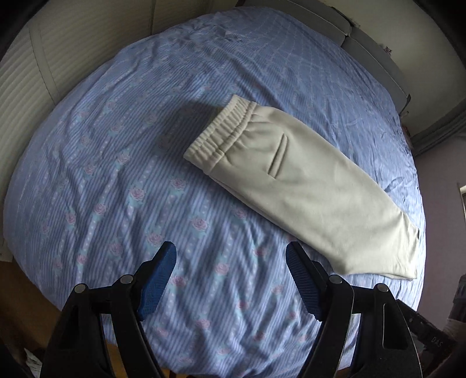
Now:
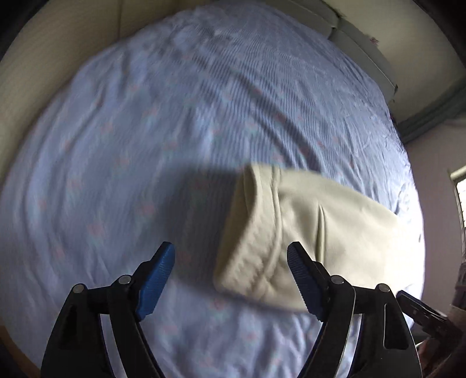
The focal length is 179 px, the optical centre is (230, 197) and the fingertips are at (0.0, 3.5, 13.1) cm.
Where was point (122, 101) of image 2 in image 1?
[150, 68]
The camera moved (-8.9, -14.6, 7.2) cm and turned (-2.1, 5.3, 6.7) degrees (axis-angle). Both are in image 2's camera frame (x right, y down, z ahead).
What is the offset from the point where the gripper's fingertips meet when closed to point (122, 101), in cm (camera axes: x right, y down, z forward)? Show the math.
Same point in image 1: (150, 68)
Lens distortion: too large to triangulate
Estimated depth ≈ 21.0 cm
Right of the camera ≈ -16.7 cm
Down from the camera ≈ -14.8 cm
From the fingertips = (right, down, depth) - fingertips = (-16.7, -14.8, 21.0) - (0.0, 3.5, 13.1) = (-16.7, -18.3, 7.9) cm
Is that point where the fingertips would close? no
